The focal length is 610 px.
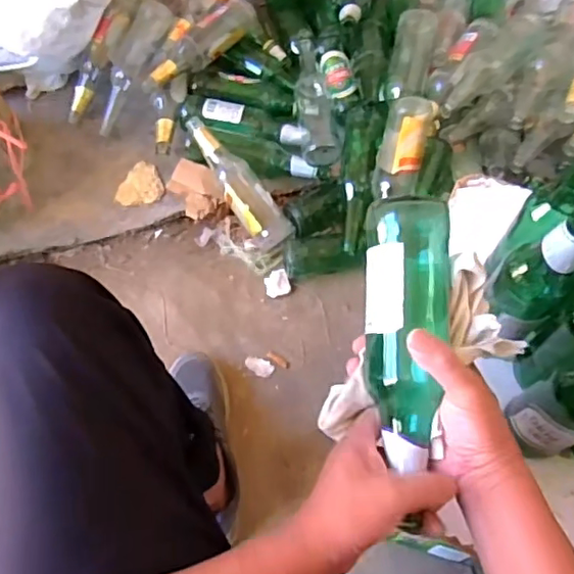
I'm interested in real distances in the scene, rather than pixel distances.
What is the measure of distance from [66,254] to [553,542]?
84.0 centimetres

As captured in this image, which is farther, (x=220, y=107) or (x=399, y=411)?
(x=220, y=107)

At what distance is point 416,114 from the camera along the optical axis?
0.985 metres

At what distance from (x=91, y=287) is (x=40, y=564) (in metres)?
0.198

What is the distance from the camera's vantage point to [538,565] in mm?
427

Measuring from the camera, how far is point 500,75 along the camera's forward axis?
100.9cm

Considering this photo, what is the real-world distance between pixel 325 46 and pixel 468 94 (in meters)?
0.284

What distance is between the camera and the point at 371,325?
506mm

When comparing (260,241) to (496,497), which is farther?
(260,241)

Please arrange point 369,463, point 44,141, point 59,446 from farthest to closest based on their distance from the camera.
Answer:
point 44,141 → point 369,463 → point 59,446

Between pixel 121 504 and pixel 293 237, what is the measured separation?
645mm

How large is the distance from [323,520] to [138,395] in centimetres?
16.4

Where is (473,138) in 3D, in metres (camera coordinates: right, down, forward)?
(0.309, -0.249, 1.035)

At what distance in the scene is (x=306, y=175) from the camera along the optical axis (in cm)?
105.5

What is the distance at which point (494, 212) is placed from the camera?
80.2 centimetres

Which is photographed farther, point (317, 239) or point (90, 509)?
point (317, 239)

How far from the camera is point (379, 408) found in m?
0.505

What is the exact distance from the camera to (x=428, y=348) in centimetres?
46.3

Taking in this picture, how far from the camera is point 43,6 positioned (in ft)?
3.209

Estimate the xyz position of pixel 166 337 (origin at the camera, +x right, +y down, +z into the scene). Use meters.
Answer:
(-0.190, 0.079, 0.953)

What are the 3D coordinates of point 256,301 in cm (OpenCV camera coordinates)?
(-5.1, 2.4, 100.1)

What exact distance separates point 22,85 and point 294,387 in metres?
0.756

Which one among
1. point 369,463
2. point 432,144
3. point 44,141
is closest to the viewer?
point 369,463
